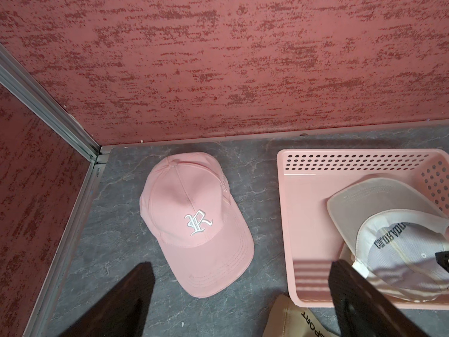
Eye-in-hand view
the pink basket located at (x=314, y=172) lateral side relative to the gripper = right
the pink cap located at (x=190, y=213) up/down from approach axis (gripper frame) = down: 150 millimeters
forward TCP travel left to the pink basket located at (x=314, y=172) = 341 millimeters
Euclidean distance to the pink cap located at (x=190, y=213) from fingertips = 269 millimeters
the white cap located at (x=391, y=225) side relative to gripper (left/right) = right
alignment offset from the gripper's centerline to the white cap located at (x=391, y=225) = right: 301 millimeters, then down: 209 millimeters
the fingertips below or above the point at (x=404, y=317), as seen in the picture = above
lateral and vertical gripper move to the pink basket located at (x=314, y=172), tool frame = right: 169 millimeters, then down: 154 millimeters
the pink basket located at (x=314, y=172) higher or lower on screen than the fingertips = higher
